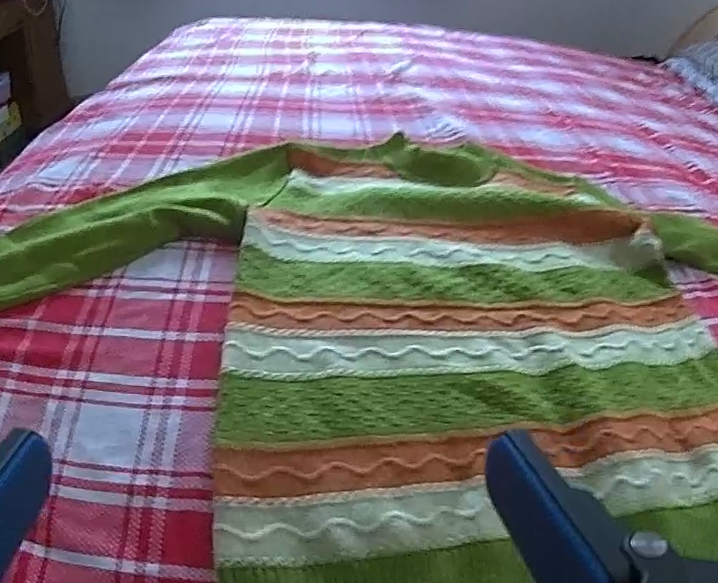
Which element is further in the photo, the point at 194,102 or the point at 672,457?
the point at 194,102

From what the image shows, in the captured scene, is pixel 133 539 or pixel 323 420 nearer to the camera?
pixel 133 539

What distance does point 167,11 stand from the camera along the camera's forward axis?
205.1 centimetres

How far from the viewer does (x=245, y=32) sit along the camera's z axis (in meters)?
1.24

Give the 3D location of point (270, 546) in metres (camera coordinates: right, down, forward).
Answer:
(-0.043, 0.138, 0.254)

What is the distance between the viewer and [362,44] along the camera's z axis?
1.15 metres

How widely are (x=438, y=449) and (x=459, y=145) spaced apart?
471mm

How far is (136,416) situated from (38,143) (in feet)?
1.80

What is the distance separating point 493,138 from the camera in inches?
27.92

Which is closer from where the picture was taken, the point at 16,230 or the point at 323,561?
the point at 323,561

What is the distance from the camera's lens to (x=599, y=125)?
82.3 centimetres

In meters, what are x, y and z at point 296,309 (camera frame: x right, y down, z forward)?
(-0.045, 0.013, 0.378)

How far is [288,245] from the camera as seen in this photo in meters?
0.44

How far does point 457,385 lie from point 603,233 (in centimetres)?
26.6

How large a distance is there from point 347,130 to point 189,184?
257 millimetres

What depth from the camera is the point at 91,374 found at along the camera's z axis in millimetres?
317

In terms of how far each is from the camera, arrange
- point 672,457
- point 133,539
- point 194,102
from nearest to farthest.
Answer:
point 133,539 → point 672,457 → point 194,102

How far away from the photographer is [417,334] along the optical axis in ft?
1.21

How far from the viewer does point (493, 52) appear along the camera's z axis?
49.44 inches

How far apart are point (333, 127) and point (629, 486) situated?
567 millimetres

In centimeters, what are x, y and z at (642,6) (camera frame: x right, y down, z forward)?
(145.7, -134.3, 200.1)

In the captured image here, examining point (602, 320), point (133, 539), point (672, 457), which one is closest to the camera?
point (133, 539)

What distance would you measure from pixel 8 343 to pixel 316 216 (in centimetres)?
29.2
